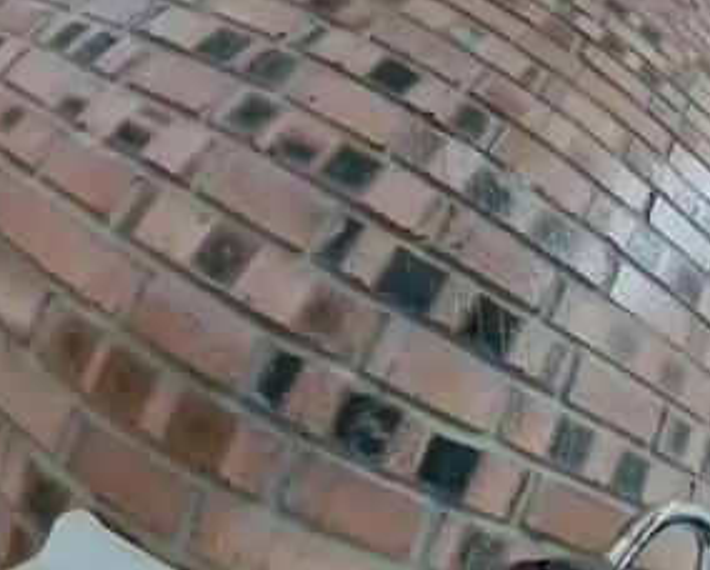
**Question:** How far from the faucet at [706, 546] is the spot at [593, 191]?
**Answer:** Somewhere around 38.5 cm.

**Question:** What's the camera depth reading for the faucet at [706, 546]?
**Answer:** 16.3 cm.

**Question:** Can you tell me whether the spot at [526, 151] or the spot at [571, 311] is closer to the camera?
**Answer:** The spot at [571, 311] is the nearer one.

